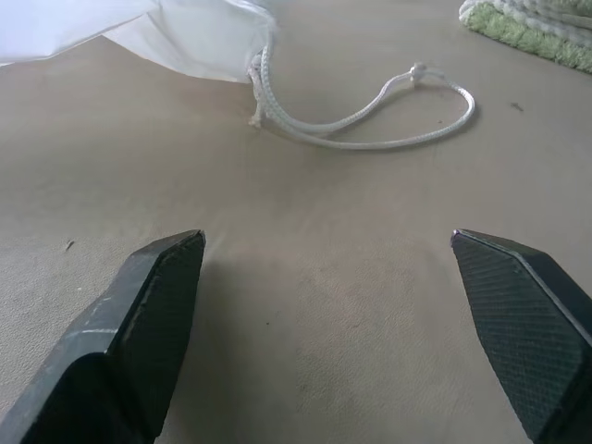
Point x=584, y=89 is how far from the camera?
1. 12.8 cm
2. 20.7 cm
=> 2
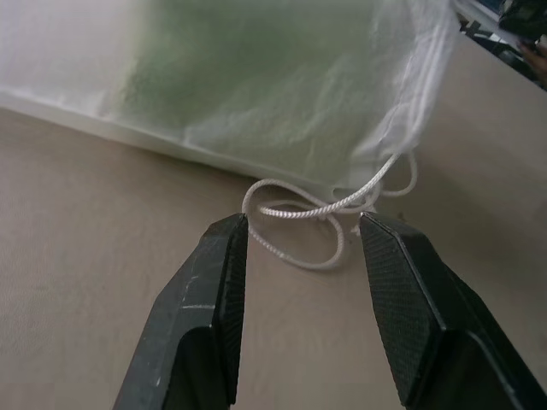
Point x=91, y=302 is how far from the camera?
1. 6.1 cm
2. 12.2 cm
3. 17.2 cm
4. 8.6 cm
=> 2
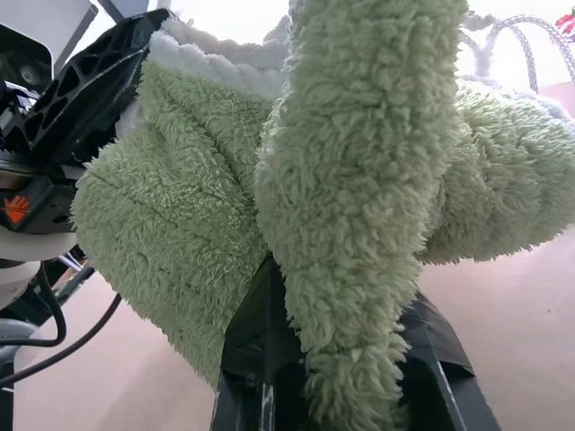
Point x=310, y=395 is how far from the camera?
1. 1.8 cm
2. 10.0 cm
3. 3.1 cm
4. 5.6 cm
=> 4
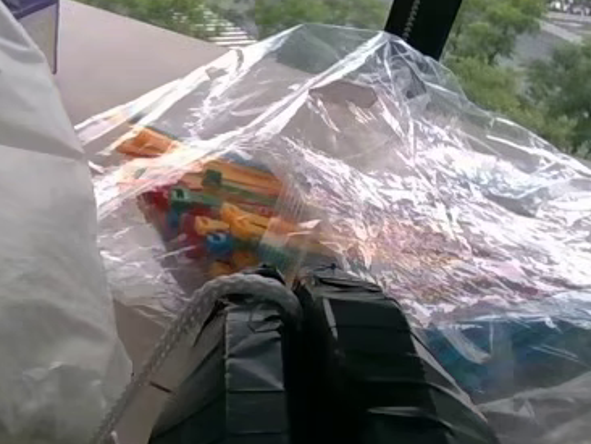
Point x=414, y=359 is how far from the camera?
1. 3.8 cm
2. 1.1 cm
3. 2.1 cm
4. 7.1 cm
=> 4
